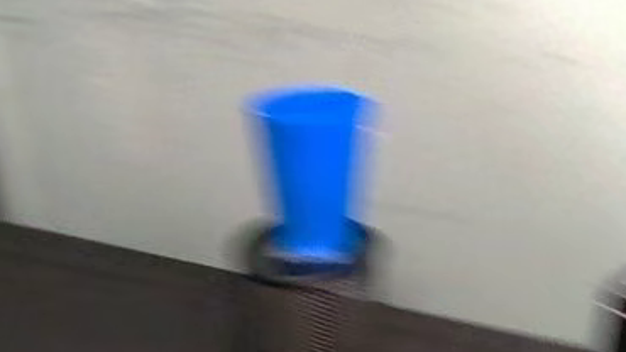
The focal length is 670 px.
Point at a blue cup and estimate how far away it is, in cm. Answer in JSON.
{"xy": [313, 126], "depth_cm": 33.3}
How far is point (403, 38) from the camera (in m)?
0.69
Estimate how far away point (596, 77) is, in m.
0.61
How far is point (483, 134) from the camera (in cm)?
68.3
